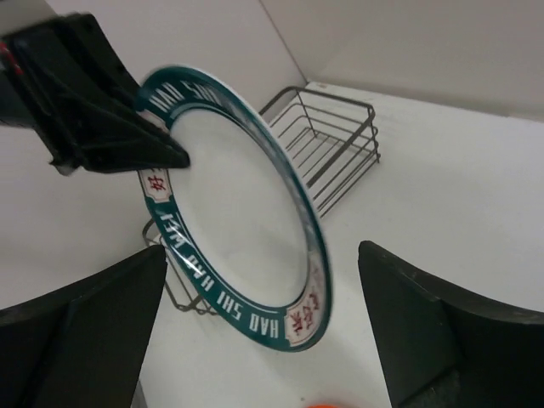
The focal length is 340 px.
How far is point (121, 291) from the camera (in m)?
0.105
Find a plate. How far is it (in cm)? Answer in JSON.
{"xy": [235, 216], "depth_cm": 24.6}
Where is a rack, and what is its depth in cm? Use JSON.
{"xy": [325, 131], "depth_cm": 69.8}
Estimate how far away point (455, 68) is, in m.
0.506
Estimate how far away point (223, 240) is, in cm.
26.6
